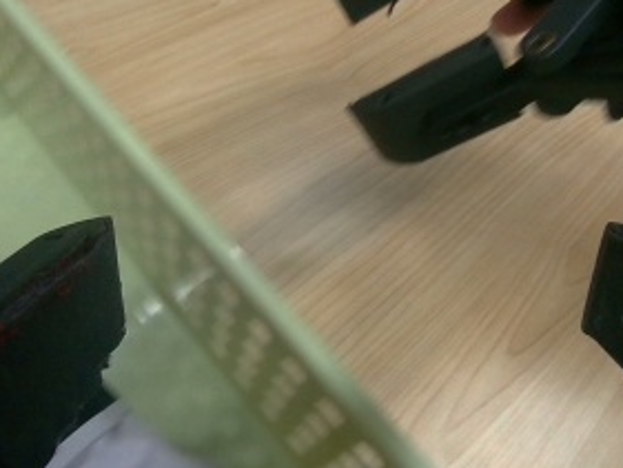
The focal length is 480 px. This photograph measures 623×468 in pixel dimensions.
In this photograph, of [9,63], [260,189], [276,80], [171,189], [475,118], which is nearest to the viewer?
[475,118]

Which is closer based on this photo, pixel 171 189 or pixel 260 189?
pixel 171 189

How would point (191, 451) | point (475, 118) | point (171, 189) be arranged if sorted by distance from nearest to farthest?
point (475, 118) < point (171, 189) < point (191, 451)

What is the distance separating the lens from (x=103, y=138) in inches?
6.39

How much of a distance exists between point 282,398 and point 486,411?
0.107 m

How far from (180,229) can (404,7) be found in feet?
0.985

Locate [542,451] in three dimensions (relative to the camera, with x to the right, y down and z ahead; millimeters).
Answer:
(100, 94, 210)

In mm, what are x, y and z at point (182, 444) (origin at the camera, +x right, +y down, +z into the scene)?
(-49, 80, 184)

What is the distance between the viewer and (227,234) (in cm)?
23.6

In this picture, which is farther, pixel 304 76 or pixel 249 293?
pixel 304 76

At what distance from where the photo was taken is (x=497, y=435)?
210 mm

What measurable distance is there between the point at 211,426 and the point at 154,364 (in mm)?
34

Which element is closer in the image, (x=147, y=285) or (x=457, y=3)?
(x=147, y=285)

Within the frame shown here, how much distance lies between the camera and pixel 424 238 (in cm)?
25.8

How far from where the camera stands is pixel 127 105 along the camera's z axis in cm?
26.6

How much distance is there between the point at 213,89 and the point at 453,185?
15.3 cm

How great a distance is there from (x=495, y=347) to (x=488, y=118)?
0.144 meters

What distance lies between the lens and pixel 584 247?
0.905 feet

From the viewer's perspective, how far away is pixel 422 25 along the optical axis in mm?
360

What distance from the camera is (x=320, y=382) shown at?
12.8 cm

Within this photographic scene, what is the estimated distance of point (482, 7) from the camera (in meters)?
0.389

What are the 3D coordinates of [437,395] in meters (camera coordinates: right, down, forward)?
(0.056, 0.071, 0.214)

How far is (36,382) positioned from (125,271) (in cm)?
15.9
